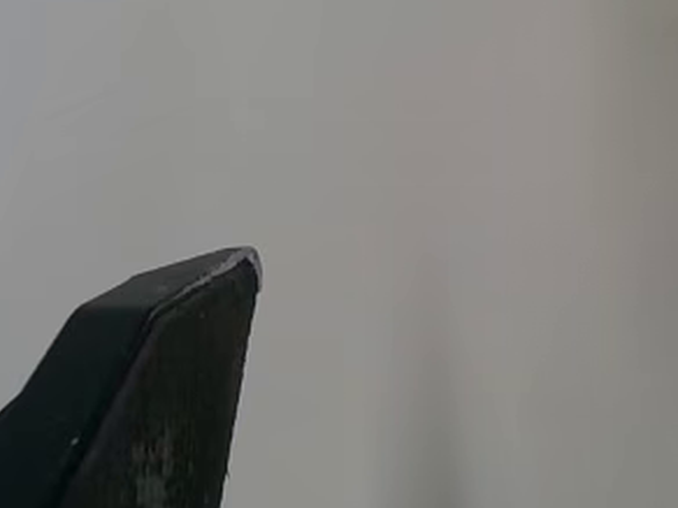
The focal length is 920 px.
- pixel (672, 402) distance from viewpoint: 0.186 m
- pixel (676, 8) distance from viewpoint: 0.252 m
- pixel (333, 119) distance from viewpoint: 0.252 m
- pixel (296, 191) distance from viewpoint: 0.239 m
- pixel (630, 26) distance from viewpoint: 0.252 m
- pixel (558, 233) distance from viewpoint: 0.215 m
